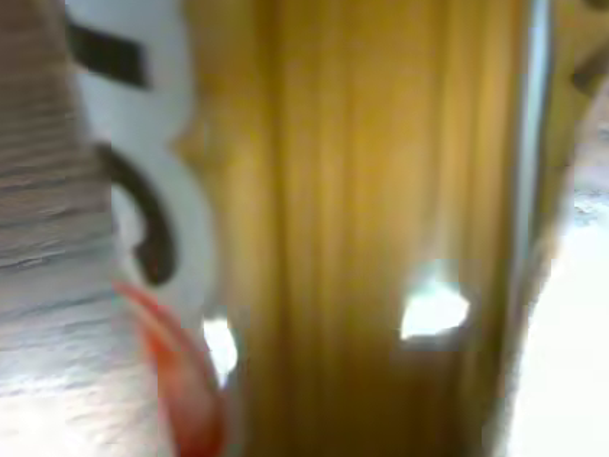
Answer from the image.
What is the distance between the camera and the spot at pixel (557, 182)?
8.3 centimetres
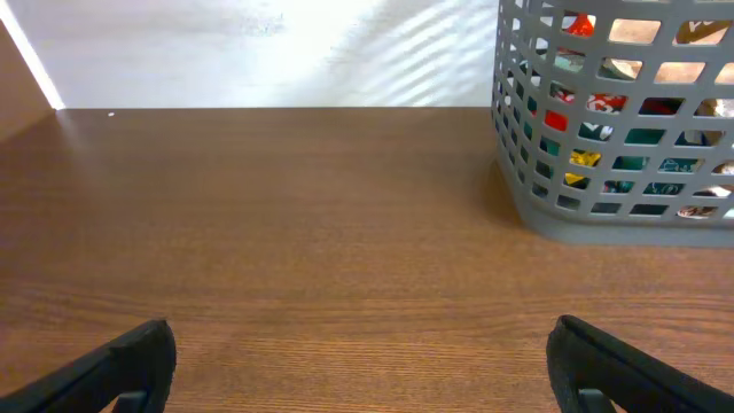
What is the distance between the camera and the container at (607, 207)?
31.0 centimetres
